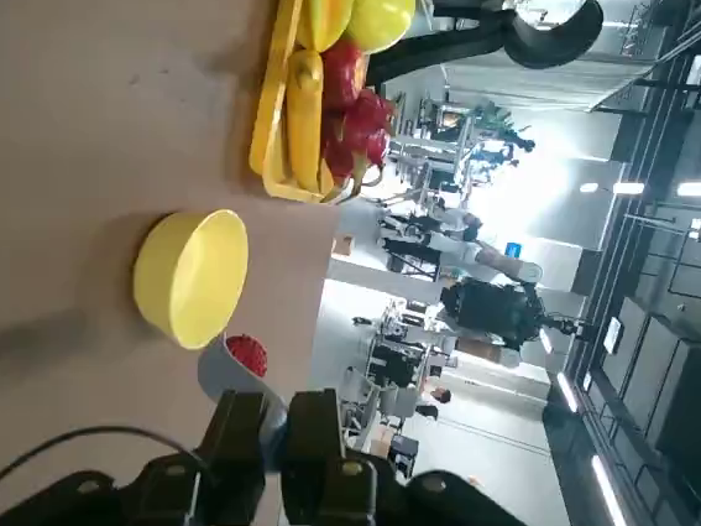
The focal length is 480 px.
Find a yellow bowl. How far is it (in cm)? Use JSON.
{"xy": [192, 277], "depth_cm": 44.4}
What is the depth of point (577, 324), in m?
2.197
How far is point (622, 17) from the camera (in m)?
5.107
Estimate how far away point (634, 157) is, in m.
5.674
